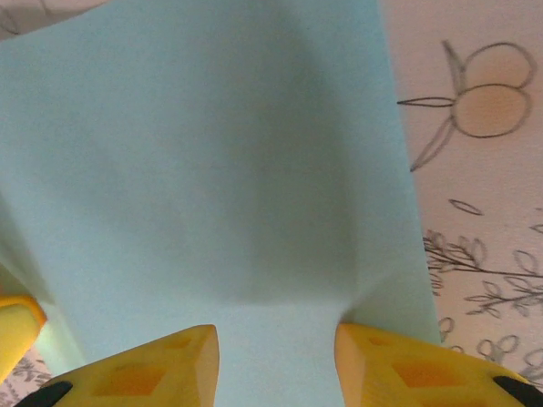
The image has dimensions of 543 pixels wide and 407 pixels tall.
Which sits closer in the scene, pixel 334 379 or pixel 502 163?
pixel 502 163

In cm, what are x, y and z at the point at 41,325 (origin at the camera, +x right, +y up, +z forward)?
(-10.1, -5.4, 15.6)

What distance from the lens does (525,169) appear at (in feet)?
0.196

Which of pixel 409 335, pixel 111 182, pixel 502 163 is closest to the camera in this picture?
pixel 502 163

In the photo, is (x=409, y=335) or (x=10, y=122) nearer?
(x=409, y=335)

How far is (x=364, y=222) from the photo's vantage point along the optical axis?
0.076m

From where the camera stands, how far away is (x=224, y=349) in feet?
0.374

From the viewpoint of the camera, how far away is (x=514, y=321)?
71 mm

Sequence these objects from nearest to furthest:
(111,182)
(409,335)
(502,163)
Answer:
(502,163)
(409,335)
(111,182)

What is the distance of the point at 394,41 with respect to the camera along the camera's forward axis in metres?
0.061

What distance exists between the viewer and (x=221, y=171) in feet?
0.286

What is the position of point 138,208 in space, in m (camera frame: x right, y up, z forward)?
(-0.039, -0.002, 0.105)

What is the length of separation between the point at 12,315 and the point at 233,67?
0.132 metres

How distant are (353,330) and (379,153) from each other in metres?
0.043

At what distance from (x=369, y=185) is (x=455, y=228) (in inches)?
0.72

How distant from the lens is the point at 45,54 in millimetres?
97

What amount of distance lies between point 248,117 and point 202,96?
0.012 m

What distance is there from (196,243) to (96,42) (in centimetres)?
5.7

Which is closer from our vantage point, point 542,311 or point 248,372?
point 542,311

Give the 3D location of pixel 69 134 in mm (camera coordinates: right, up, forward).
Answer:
(-60, 21, 106)

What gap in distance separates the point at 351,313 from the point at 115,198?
0.076 metres

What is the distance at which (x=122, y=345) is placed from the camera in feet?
0.467

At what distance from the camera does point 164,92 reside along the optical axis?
8.5 cm
